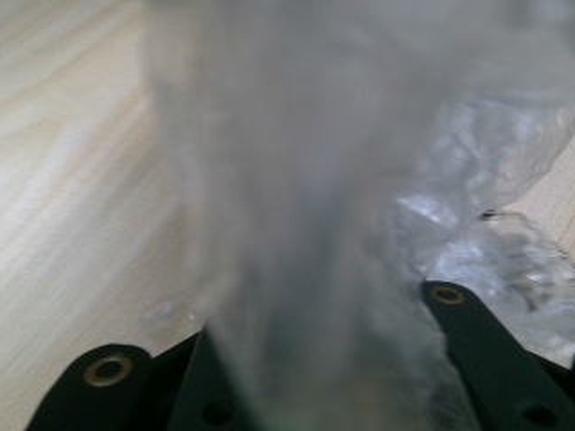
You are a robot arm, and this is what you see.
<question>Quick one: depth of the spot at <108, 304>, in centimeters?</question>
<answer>11.9 cm</answer>
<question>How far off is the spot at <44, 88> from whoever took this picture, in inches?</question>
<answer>5.2 in</answer>
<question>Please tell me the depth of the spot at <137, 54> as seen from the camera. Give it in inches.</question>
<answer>5.4 in</answer>
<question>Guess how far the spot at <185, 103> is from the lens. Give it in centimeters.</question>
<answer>12.3 cm</answer>
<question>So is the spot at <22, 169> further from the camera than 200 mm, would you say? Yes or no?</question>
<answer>no</answer>
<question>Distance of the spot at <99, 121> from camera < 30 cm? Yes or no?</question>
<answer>yes</answer>
